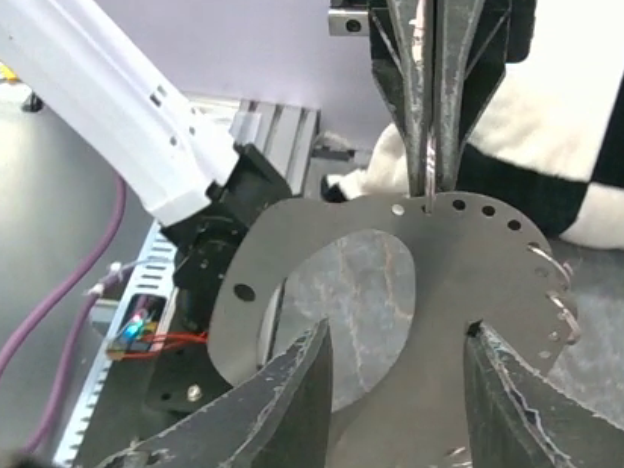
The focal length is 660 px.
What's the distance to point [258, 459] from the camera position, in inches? around 3.0 in
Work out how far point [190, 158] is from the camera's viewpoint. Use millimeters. around 433 mm
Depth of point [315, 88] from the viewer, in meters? around 0.763 m
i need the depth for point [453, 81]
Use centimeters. around 19.5 cm
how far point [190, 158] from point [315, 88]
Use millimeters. around 360 mm
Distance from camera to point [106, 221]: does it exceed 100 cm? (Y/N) N
